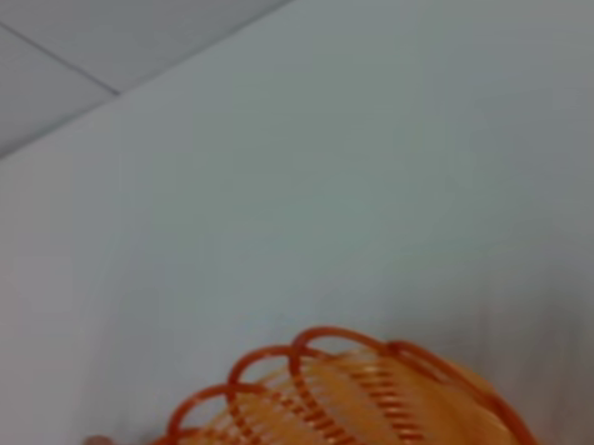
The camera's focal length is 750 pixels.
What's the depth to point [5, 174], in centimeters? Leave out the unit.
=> 63.7
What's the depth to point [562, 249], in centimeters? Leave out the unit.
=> 24.3
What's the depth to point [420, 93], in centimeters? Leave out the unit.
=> 31.7
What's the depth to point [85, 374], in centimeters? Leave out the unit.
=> 42.4
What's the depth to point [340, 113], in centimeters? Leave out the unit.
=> 35.1
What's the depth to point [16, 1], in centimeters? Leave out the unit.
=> 45.7
